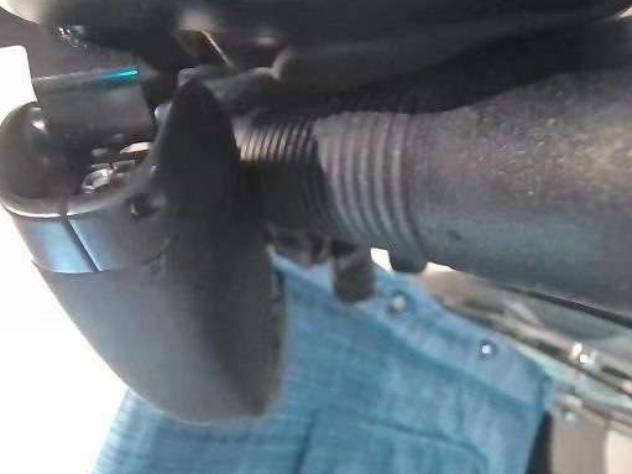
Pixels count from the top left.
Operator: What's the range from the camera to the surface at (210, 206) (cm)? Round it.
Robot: The depth is 7 centimeters.
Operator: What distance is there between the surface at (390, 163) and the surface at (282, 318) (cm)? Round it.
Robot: Close to 6 centimeters.
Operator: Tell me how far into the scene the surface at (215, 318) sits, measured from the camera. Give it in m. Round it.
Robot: Estimated at 0.07 meters.
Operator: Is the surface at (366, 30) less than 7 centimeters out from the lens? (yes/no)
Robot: yes
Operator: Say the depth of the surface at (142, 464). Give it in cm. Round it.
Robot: Maybe 14 centimeters.
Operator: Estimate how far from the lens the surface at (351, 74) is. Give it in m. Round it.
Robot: It's roughly 0.06 meters from the lens.
